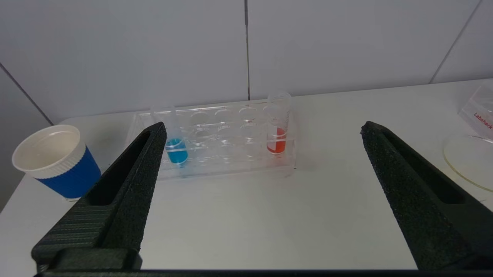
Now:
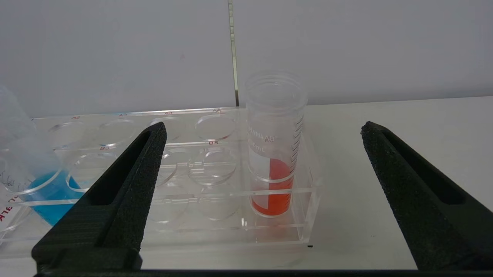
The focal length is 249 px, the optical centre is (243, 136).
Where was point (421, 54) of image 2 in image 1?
[360, 61]
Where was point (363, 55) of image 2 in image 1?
[325, 63]
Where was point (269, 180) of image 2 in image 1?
[276, 135]
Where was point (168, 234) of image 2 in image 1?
[222, 169]
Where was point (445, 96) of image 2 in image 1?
[378, 84]
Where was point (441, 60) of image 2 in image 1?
[372, 64]
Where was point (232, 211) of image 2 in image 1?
[254, 156]
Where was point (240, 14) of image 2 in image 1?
[252, 44]
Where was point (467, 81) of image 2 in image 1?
[389, 75]
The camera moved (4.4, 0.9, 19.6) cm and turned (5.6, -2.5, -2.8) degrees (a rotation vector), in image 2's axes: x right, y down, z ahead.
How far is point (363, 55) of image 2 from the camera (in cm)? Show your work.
Same point in image 1: (325, 63)
Lens distortion: small
Without the rotation = (325, 63) rotated by (-5.6, 2.5, 2.8) degrees = (338, 92)
Disparity in y = 92 − 55 = 37 px
Pixels from centre = 92 − 136 = -44 px
Depth = (focal length × move down − pixels from centre × move ahead) / disparity = (249 × 0.9 − (-44) × 19.6) / 37 = (224.1 − (-862.4)) / 37 = 1086.5 / 37 = 29.4 cm
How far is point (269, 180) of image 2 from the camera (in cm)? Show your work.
Same point in image 1: (276, 135)
Lens distortion: small
Without the rotation = (276, 135) rotated by (-5.6, 2.5, 2.8) degrees = (287, 161)
Disparity in y = 161 − 180 = -19 px
Pixels from centre = 161 − 136 = 25 px
Depth = (focal length × move down − pixels from centre × move ahead) / disparity = (249 × 0.9 − 25 × 19.6) / (-19) = (224.1 − 490) / (-19) = -265.9 / (-19) = 14.0 cm
